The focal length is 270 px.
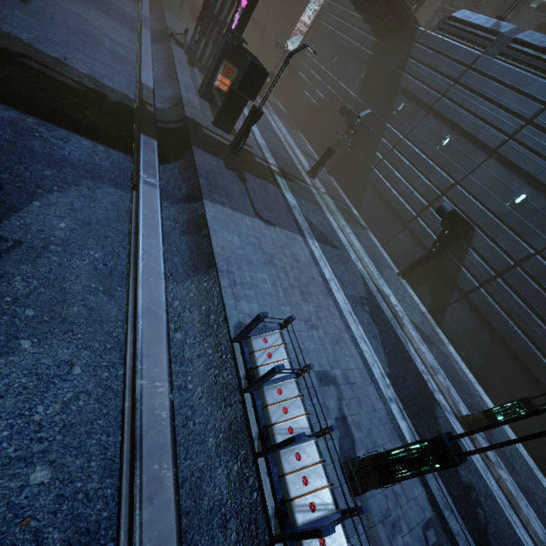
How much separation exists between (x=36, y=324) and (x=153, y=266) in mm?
2605

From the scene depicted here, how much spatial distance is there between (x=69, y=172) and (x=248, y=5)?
15279 millimetres

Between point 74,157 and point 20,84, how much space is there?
3.81 meters

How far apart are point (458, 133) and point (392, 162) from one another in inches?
169

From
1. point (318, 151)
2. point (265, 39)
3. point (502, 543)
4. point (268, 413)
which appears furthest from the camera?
point (265, 39)

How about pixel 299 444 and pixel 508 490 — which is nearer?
pixel 299 444

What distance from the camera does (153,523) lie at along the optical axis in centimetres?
407

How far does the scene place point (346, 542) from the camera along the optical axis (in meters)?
4.46

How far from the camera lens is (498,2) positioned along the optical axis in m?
30.2

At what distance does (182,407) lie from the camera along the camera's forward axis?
19.3 ft

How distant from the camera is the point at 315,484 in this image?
490 cm

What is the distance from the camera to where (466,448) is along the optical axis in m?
9.77

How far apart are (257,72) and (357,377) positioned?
14264 millimetres

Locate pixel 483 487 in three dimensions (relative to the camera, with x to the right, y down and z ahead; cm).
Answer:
(684, 698, 888)

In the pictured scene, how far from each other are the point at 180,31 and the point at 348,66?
16.6 metres

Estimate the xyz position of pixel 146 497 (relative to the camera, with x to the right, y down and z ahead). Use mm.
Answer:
(-1949, 3458, 4199)

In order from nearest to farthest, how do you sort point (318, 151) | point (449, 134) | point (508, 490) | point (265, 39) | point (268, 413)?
1. point (268, 413)
2. point (508, 490)
3. point (449, 134)
4. point (318, 151)
5. point (265, 39)

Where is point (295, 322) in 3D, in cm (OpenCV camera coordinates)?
(71, 153, 853)

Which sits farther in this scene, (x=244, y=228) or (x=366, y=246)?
(x=366, y=246)

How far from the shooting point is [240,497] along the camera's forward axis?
197 inches

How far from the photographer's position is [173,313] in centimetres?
726

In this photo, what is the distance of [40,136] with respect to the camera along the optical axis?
8.59m

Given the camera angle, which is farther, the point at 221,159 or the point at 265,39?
the point at 265,39
